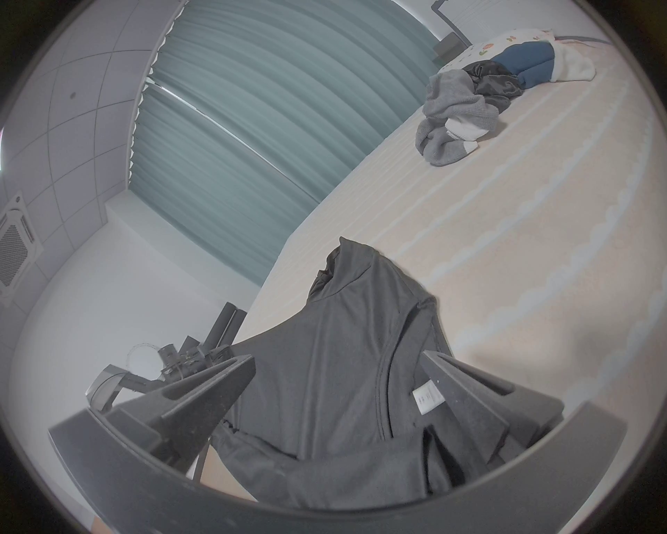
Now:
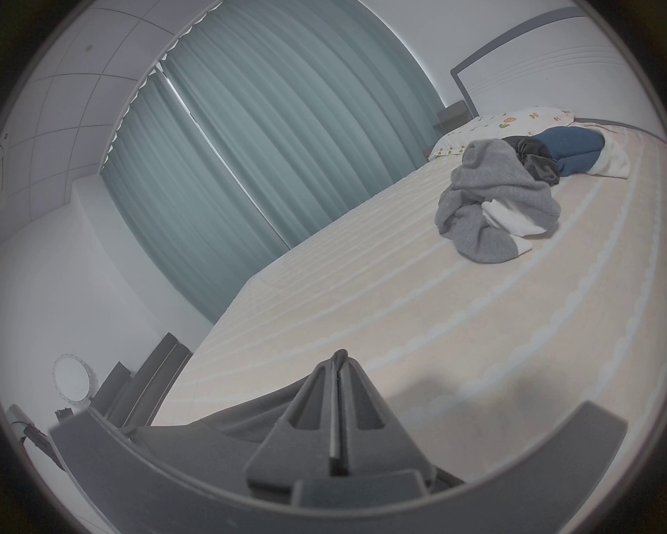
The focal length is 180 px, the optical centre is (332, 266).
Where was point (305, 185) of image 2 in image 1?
[321, 143]
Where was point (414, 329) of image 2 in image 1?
[395, 215]
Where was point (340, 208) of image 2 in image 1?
[357, 156]
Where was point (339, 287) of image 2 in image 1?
[354, 211]
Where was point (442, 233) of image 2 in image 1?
[421, 153]
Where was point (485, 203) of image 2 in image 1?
[446, 123]
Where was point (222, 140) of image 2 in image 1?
[235, 122]
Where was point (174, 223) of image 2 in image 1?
[212, 207]
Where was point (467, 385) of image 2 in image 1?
[419, 232]
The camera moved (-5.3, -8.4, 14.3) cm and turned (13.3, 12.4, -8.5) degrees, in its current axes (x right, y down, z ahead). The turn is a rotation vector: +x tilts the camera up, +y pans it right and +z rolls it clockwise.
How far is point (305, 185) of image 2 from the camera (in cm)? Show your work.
Match in image 1: (321, 143)
Lens distortion: too large to triangulate
Depth: about 131.7 cm
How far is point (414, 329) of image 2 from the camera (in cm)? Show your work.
Match in image 1: (395, 215)
Lens distortion: too large to triangulate
Depth: about 20.9 cm
